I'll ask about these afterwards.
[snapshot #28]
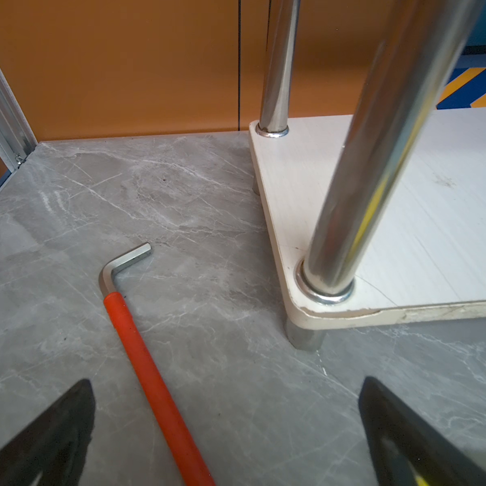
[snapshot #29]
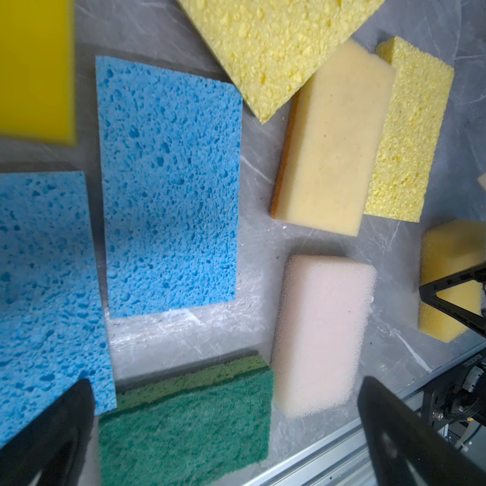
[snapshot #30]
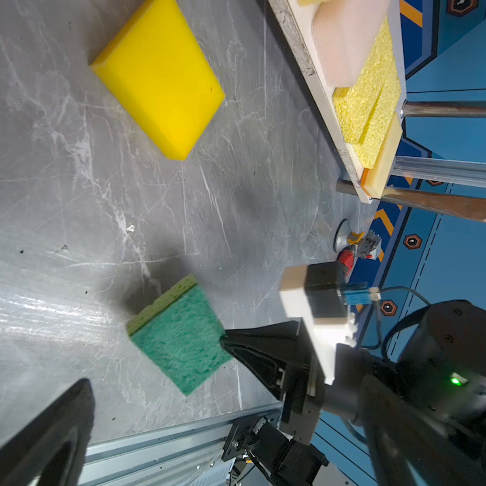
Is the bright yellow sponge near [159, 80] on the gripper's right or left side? left
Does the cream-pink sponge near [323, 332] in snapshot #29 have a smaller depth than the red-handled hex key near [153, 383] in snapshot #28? No
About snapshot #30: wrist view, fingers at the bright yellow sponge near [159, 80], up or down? up
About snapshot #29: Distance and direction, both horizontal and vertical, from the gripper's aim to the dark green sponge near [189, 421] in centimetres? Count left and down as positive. (+2.2, +8.5)
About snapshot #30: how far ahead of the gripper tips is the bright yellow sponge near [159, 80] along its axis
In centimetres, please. 16.1
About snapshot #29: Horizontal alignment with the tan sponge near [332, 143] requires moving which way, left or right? right
